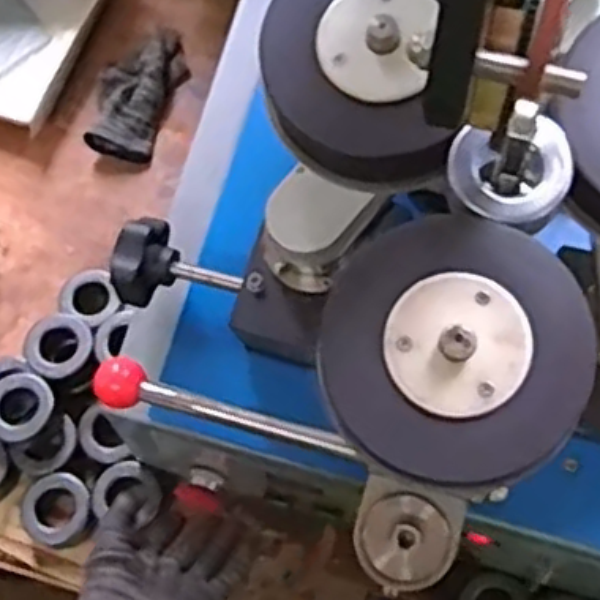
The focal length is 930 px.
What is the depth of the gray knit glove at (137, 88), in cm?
99.5
